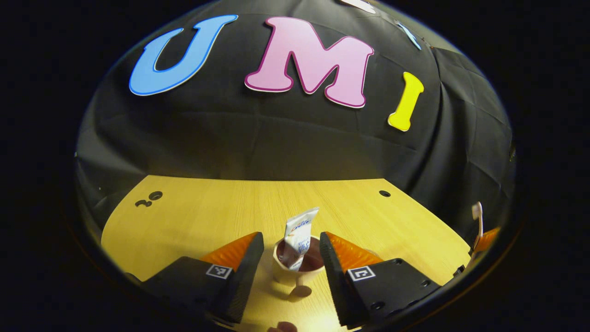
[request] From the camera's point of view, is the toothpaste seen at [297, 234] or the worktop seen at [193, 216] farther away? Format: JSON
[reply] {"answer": "worktop"}
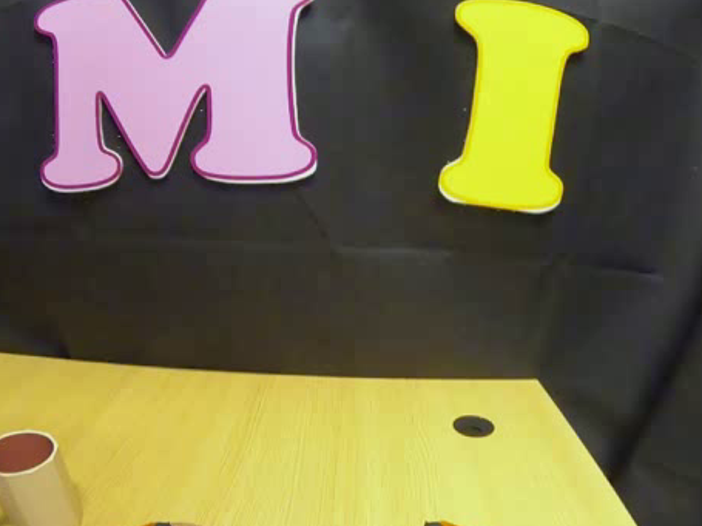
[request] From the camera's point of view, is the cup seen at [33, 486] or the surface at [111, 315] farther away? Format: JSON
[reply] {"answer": "surface at [111, 315]"}
